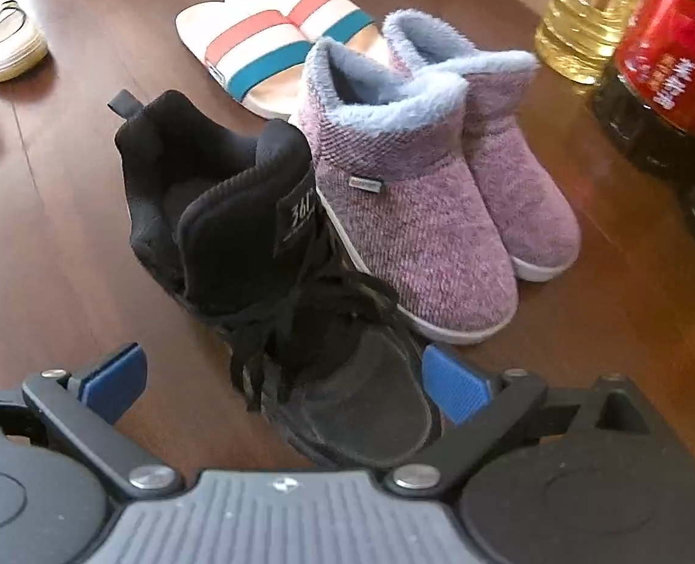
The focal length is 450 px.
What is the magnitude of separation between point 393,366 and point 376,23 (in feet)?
1.398

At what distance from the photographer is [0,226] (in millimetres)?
325

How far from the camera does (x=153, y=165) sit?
223mm

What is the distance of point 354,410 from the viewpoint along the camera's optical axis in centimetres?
23.6

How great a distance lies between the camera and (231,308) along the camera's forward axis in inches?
7.67

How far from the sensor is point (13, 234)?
324 millimetres

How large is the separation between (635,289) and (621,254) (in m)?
0.037

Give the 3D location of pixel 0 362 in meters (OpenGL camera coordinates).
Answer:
(-0.272, -0.071, -0.279)

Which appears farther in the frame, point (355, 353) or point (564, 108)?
point (564, 108)

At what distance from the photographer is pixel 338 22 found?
392mm

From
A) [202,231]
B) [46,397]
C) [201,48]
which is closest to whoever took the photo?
[46,397]

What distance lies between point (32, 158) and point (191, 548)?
1.494 ft

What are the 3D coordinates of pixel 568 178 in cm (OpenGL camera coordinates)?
(22.6, 9.9, -41.2)

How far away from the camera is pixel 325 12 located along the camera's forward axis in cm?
39.3

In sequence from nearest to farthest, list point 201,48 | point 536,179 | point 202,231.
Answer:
1. point 202,231
2. point 536,179
3. point 201,48

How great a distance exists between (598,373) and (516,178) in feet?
0.583

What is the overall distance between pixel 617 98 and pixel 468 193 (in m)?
0.300

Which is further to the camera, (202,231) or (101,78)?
(101,78)

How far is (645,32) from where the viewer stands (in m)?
0.334

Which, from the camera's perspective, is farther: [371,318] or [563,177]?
[563,177]

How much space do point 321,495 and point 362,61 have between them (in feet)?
0.944

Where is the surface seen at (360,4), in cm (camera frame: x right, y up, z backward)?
(2.5, 35.2, -50.1)

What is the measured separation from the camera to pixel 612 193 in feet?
1.357
